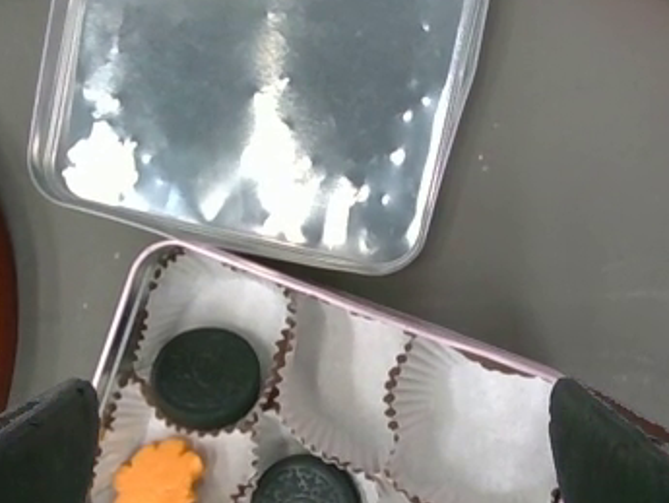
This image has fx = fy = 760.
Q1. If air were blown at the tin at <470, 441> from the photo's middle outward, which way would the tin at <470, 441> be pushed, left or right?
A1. Right

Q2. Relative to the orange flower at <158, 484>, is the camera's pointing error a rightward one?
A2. Yes

